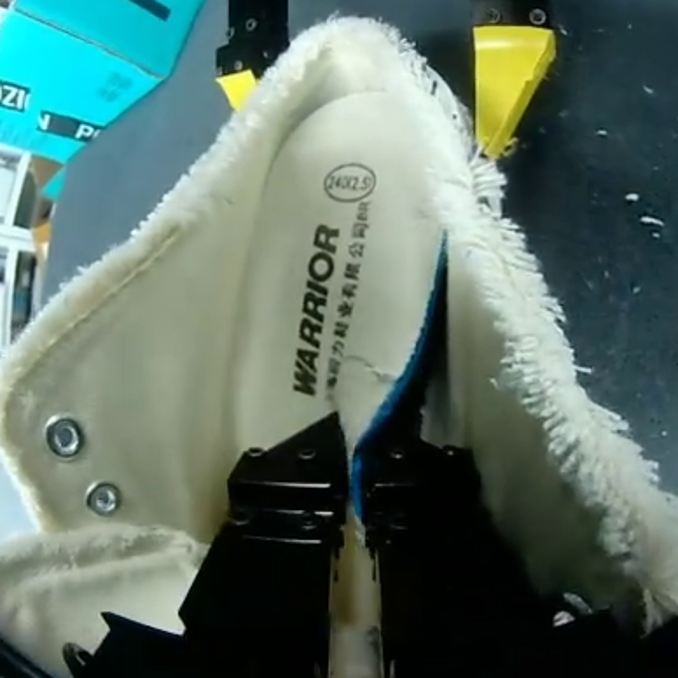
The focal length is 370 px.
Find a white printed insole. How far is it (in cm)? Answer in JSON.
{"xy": [338, 283], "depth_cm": 10.2}
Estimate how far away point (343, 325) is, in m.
0.101
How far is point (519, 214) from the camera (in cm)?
10.1
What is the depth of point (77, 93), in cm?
22.6
